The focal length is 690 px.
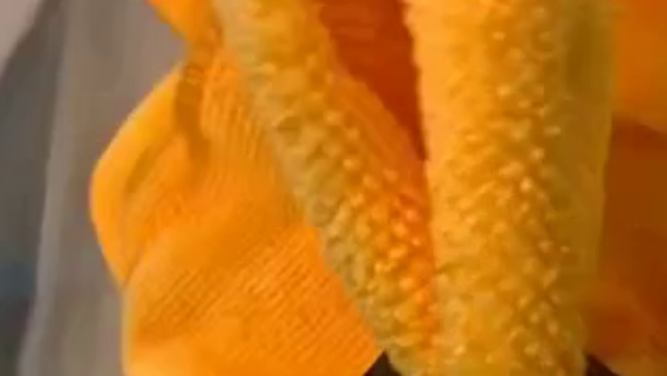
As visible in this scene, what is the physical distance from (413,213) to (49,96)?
189mm

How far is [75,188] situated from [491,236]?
19.7 cm

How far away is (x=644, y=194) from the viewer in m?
0.143

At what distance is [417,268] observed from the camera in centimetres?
7.4

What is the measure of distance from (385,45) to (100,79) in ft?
0.541

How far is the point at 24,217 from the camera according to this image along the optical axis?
0.801ft

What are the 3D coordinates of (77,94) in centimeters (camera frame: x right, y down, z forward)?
(-8.1, -3.0, 23.1)

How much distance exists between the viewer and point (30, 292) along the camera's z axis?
9.78 inches

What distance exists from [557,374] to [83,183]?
201mm

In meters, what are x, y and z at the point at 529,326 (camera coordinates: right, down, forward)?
(0.019, 0.014, 0.065)

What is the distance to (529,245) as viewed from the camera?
6.7 centimetres

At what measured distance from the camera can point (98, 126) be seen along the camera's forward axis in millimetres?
231

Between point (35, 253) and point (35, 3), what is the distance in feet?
0.271

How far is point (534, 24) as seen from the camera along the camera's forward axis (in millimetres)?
73

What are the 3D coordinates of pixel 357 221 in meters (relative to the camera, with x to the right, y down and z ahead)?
(0.003, 0.004, 0.076)

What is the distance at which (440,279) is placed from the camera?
7.1cm

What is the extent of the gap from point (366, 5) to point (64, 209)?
182mm

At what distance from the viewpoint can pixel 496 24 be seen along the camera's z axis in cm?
7.3
